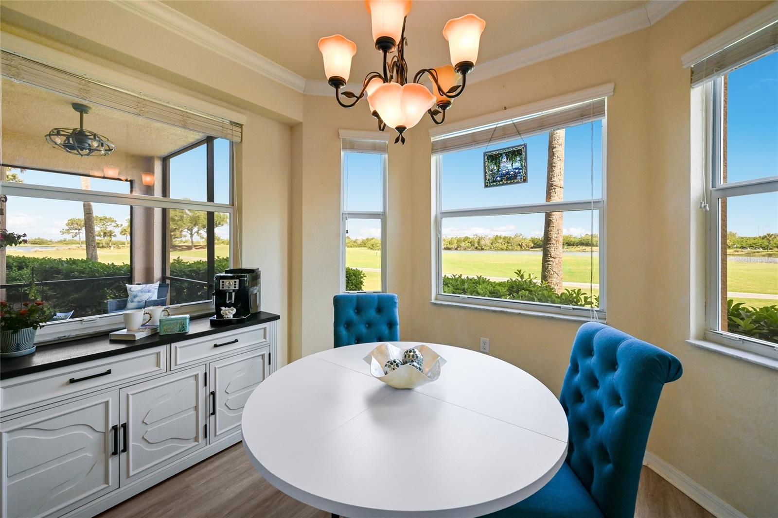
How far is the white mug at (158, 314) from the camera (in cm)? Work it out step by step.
Endpoints: (145, 312), (169, 312)
Physical size: about 15.4 cm
Apparent size = 169 - 145 = 24 px
Focal length: about 300 px
Depth = focal length * physical size / apparent size = 300 * 15.4 / 24 = 192.5 cm
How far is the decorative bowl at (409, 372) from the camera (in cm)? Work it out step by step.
Endpoints: (364, 359), (445, 363)
Physical size: about 34.3 cm
Apparent size = sqrt((445 - 364)^2 + (363 - 359)^2) = 81 px
Depth = focal length * physical size / apparent size = 300 * 34.3 / 81 = 127.0 cm
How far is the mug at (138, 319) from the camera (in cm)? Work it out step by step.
Endpoints: (123, 319), (150, 319)
Physical size: about 16.3 cm
Apparent size = 150 - 123 = 27 px
Depth = focal length * physical size / apparent size = 300 * 16.3 / 27 = 181.1 cm
